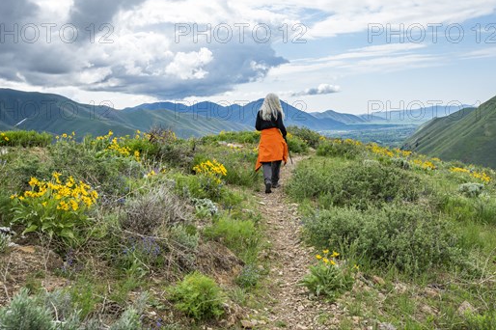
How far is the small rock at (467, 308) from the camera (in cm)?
495.3
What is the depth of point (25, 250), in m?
4.523
